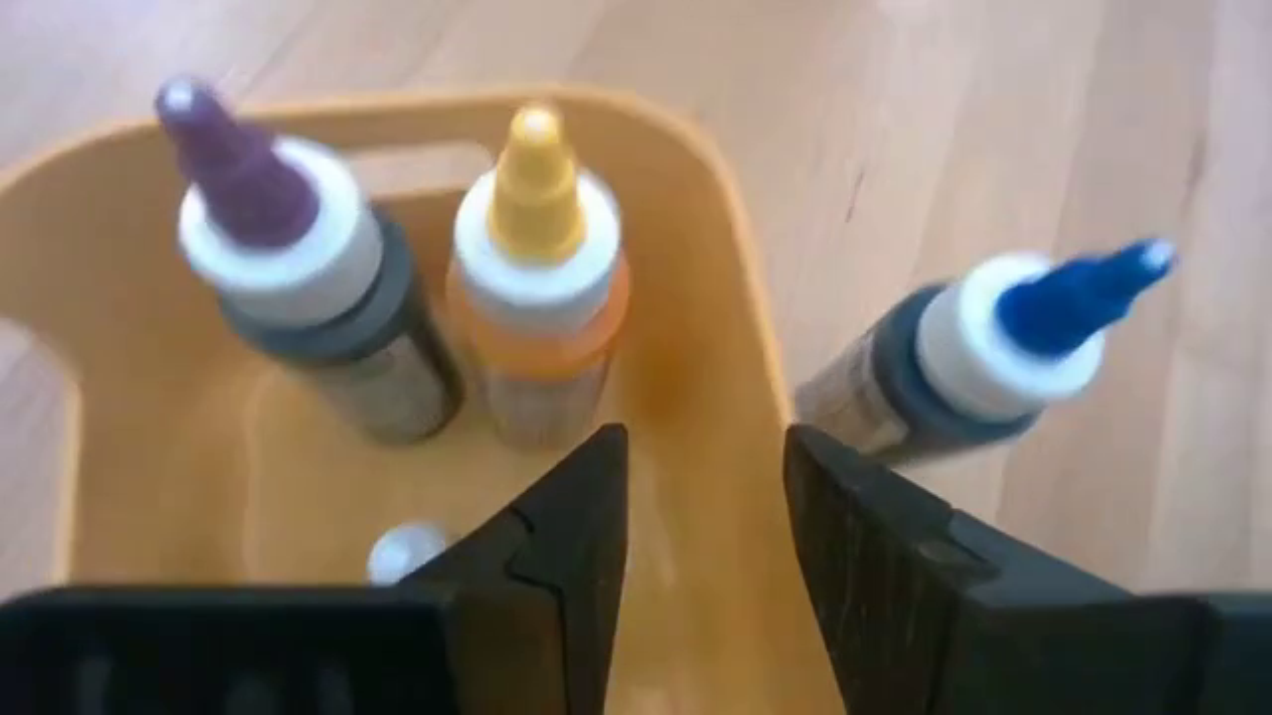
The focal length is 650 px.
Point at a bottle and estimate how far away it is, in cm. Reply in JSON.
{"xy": [982, 350], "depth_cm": 11.2}
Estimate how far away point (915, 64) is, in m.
0.258
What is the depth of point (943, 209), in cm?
23.6
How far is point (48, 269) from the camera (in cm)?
12.7
